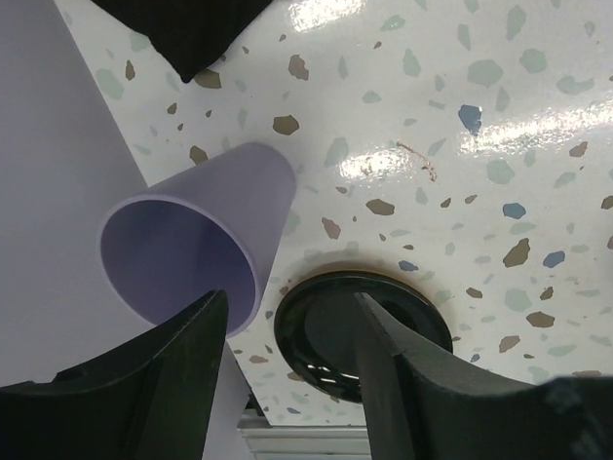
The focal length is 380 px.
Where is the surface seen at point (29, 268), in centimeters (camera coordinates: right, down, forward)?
(-17.9, 2.5, 24.4)

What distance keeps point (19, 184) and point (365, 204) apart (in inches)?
9.23

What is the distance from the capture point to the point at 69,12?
264 mm

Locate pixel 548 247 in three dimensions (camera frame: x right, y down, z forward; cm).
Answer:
(17.5, 1.2, 27.1)

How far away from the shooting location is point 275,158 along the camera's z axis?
0.271m

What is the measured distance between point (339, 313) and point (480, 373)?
10.03 inches

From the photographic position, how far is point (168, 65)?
26.8 cm

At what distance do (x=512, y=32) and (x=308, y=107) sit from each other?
129mm

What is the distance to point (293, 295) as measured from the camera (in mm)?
313

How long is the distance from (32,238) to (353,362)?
0.885 ft

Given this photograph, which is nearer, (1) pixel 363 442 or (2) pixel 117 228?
(2) pixel 117 228

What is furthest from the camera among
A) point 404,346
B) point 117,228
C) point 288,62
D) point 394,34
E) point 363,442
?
point 363,442

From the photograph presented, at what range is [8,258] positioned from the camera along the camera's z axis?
233mm

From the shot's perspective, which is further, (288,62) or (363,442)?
(363,442)

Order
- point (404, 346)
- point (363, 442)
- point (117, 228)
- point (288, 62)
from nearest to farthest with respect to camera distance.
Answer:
point (404, 346)
point (117, 228)
point (288, 62)
point (363, 442)

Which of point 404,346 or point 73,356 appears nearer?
point 404,346

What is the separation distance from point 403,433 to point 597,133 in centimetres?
24.6

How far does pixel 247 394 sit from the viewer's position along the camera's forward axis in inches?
18.05

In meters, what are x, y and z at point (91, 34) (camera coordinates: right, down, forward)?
(-0.153, -0.139, 0.269)

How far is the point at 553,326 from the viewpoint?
30.2 centimetres

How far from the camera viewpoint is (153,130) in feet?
0.966

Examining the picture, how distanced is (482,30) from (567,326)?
0.236 meters

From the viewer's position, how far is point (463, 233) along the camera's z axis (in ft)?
0.920
